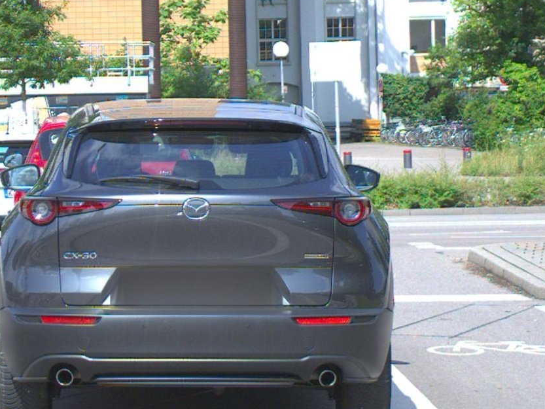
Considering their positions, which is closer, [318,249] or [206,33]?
[318,249]

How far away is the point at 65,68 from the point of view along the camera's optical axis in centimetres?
4529

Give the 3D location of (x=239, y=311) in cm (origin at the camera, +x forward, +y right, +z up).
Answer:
(940, -14, -44)

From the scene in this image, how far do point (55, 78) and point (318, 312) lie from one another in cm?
3629

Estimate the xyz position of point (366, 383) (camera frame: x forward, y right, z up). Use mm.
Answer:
(9396, 387, -737)

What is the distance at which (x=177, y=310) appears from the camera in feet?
31.1

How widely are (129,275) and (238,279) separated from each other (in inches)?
18.0

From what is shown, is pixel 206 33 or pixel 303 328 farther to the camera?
pixel 206 33

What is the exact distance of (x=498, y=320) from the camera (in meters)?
16.1

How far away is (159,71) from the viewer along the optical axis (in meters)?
66.8

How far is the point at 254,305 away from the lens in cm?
942

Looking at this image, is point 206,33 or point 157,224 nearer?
point 157,224

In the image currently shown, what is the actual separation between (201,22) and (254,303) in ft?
201

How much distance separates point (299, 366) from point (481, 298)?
8.65m

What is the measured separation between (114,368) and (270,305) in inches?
27.8

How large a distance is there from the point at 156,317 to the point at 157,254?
262 millimetres

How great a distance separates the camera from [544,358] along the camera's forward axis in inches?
537

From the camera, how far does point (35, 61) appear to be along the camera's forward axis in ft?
147

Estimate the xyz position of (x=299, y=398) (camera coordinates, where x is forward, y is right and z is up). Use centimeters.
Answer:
(939, 11, -80)

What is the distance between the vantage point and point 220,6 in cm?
7073

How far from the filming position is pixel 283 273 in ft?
30.6
